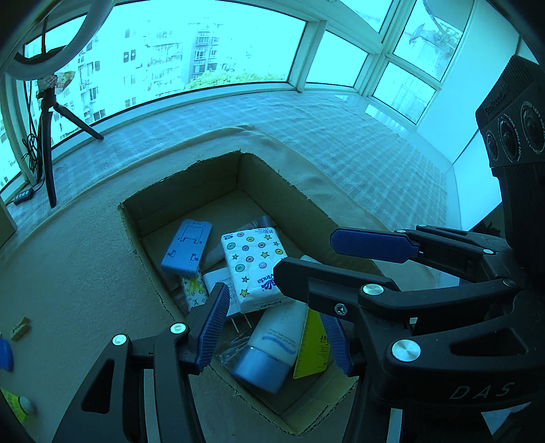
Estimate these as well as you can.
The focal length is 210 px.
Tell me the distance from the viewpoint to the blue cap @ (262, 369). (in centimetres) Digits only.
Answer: 14.1
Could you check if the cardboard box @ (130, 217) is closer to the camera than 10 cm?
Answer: no
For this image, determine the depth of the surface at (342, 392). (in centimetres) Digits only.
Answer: 12.5
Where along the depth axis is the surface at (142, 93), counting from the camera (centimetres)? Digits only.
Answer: 35.4
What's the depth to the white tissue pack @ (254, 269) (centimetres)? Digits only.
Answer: 17.1
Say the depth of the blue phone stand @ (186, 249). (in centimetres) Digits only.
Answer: 19.9
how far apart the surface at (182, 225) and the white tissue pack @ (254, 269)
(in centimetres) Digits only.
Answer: 10.8
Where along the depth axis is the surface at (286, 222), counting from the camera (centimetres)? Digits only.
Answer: 25.8
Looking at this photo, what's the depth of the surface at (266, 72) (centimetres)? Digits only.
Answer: 58.4
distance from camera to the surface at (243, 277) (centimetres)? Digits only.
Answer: 16.6
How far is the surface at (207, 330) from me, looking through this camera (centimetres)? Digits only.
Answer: 7.9
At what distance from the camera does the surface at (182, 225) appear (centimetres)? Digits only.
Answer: 22.3
